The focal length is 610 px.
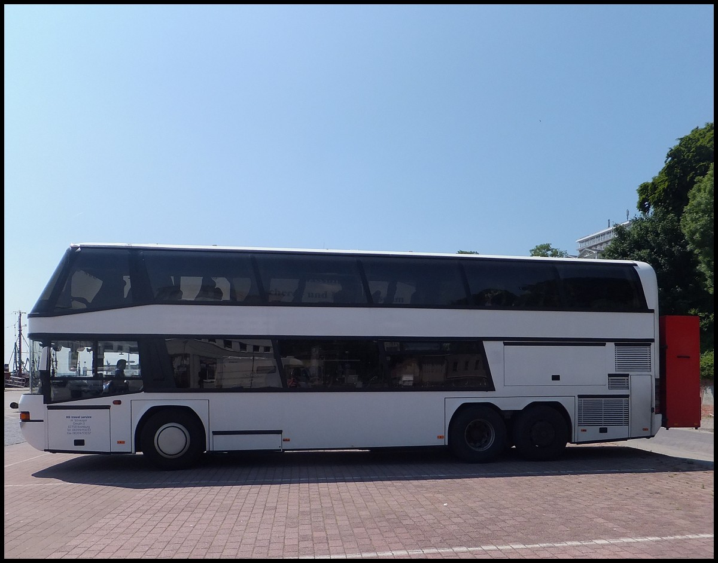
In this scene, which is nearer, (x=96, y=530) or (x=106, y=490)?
(x=96, y=530)

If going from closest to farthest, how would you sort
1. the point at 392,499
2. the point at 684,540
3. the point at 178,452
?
the point at 684,540, the point at 392,499, the point at 178,452

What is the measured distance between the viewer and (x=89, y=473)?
36.7 feet

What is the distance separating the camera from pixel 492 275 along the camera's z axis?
12.2 m

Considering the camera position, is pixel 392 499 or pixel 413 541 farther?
pixel 392 499

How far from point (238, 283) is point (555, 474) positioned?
6.63 m

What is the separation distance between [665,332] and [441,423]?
5196 mm

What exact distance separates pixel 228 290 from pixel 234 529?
17.2ft

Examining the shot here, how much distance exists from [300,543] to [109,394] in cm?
608

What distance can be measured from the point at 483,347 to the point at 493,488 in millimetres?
3270

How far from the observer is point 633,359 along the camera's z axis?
12500mm

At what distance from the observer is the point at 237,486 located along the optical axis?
969cm

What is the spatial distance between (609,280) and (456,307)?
3.37 metres

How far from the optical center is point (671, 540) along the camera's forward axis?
635cm

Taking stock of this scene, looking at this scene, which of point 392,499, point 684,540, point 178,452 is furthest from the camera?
point 178,452

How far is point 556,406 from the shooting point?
12.3 meters

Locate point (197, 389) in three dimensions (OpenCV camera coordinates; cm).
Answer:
(-296, 199, 1119)

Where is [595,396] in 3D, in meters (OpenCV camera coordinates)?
(4.78, 2.34, 12.36)

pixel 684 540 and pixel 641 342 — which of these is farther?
pixel 641 342

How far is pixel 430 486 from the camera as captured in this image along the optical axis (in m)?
9.63

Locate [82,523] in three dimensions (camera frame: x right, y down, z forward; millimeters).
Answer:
(-3341, 2932, 7383)

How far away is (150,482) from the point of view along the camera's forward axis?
10164mm

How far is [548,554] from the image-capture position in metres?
5.88
